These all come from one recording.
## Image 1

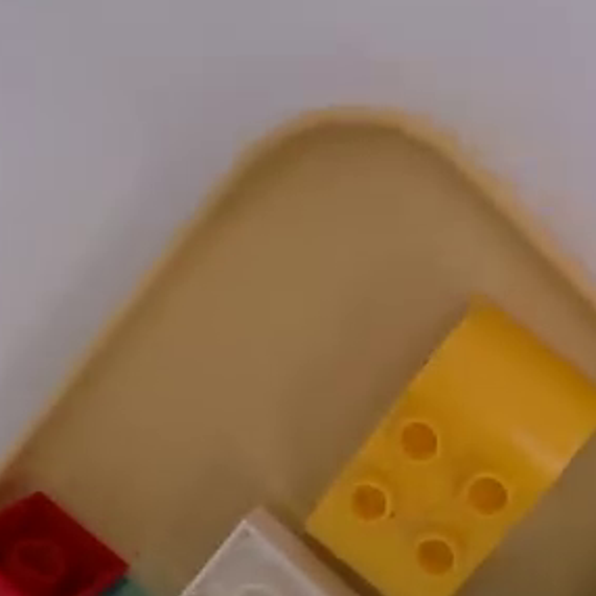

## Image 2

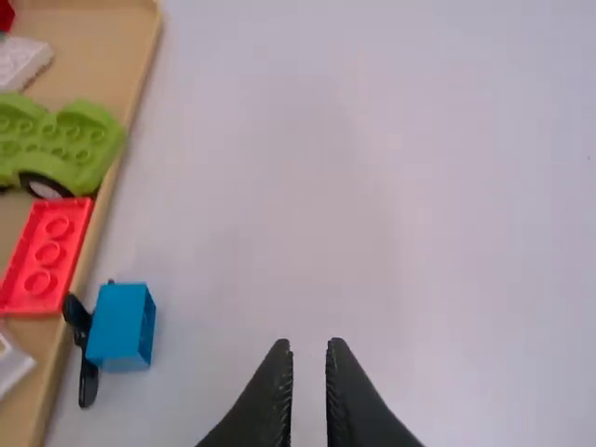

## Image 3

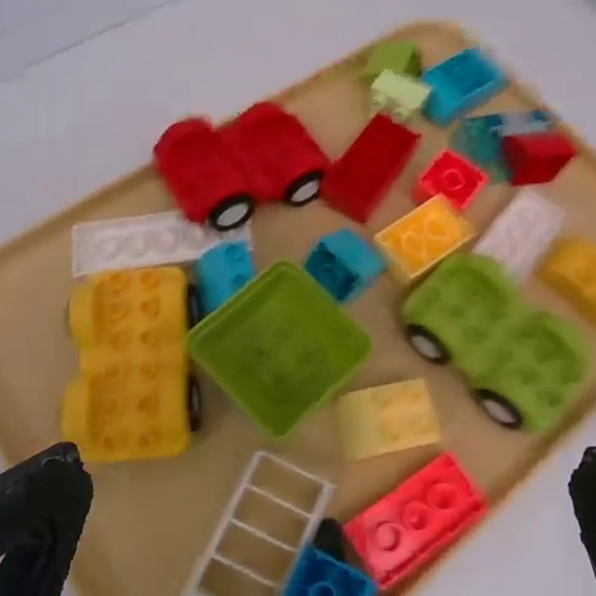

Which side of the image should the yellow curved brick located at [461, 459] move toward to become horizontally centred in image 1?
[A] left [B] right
[A]
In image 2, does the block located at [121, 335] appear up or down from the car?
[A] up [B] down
[B]
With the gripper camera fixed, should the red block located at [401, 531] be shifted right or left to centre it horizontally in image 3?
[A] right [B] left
[B]
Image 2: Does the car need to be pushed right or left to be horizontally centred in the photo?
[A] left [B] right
[B]
